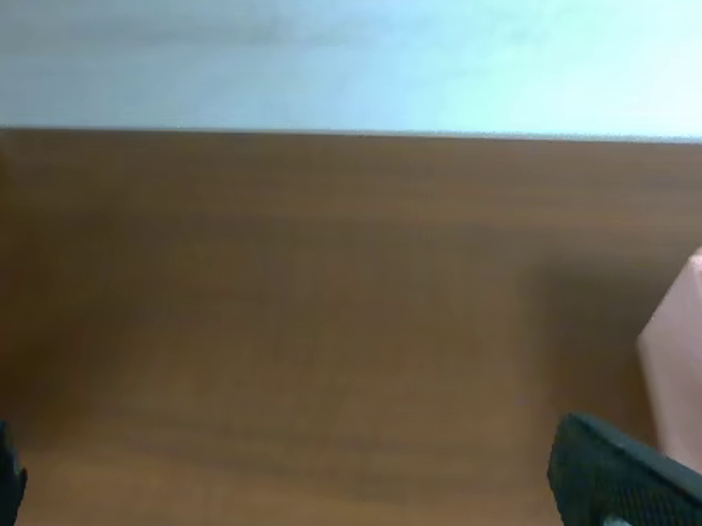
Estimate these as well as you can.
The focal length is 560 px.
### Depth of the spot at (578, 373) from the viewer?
0.448 m

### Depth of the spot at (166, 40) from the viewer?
0.604 m

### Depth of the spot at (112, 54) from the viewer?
0.622 m

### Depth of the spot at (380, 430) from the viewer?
0.417 m

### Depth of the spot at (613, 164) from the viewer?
0.613 m

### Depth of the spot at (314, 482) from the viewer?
0.392 m

